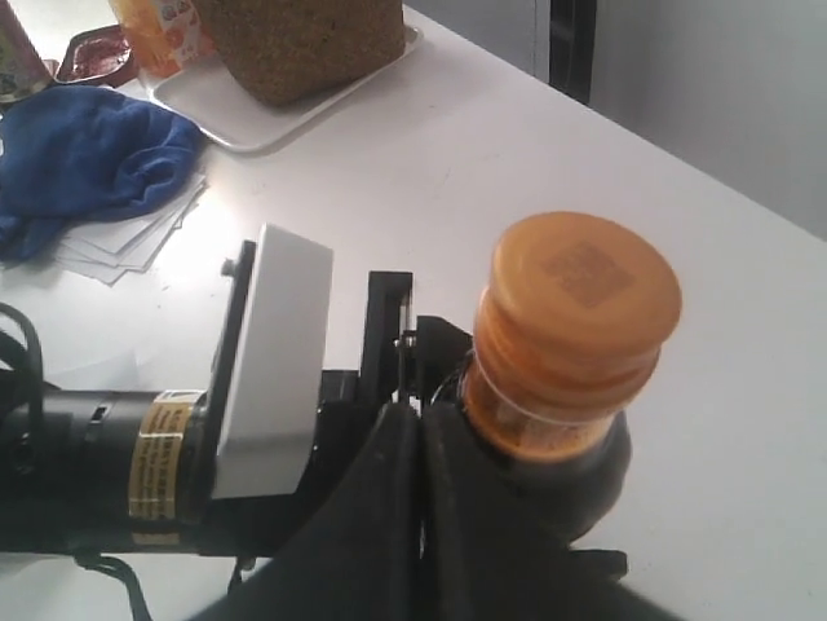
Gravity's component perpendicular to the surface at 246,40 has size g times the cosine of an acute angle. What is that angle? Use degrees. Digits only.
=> 86
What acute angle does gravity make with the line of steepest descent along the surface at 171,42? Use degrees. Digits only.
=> 1
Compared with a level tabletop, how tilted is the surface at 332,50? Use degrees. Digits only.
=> 87
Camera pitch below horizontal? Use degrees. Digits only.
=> 50
